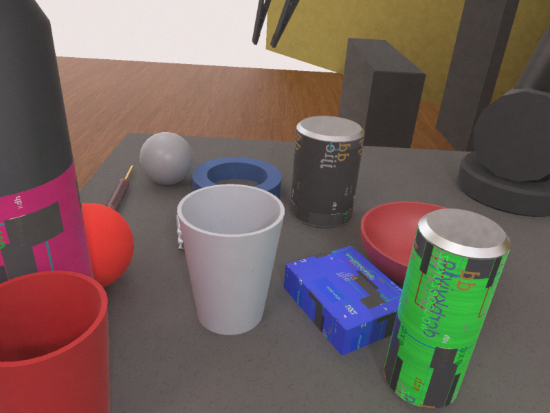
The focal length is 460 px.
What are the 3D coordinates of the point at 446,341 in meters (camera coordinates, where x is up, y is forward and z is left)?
(-0.083, 0.286, -0.106)

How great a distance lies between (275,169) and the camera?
1.966 feet

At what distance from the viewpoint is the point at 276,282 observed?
434 millimetres

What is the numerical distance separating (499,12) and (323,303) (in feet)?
8.809

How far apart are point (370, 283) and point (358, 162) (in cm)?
15.5

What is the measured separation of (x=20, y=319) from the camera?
10.21 inches

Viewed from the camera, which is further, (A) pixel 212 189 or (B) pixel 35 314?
(A) pixel 212 189

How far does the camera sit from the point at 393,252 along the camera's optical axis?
18.92 inches

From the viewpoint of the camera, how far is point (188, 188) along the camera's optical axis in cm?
59.2

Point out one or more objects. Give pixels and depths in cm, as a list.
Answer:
- box (344, 297): 37.7 cm
- ball (166, 158): 55.5 cm
- screwdriver (119, 192): 54.4 cm
- can (325, 171): 48.6 cm

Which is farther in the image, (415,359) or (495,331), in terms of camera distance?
(495,331)

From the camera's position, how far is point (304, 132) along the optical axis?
0.483 meters

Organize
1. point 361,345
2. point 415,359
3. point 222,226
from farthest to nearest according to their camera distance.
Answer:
point 222,226
point 361,345
point 415,359

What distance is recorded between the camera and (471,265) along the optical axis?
258 mm

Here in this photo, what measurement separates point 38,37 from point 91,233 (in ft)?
0.600

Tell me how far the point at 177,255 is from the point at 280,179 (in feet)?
0.569

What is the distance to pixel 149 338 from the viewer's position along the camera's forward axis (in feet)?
1.194

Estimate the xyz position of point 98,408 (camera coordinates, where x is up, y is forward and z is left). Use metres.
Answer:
(-0.110, 0.252, 0.096)
